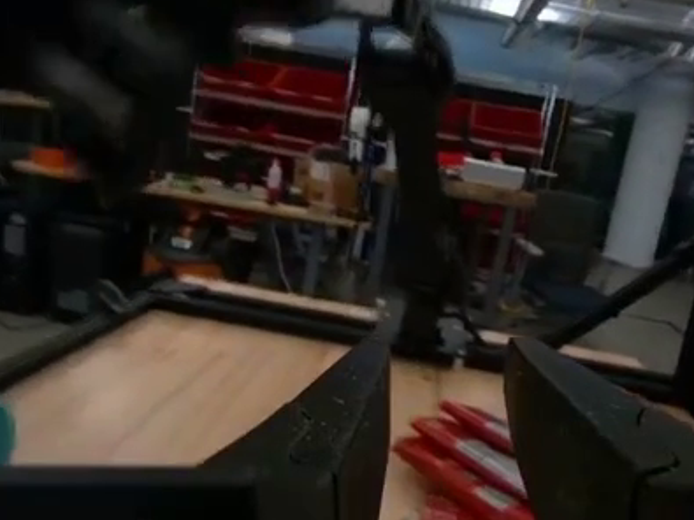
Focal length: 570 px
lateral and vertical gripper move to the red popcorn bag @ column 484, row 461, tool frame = Right by 5 centimeters; down by 24 centimeters
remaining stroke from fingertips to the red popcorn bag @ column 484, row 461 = 27 centimeters
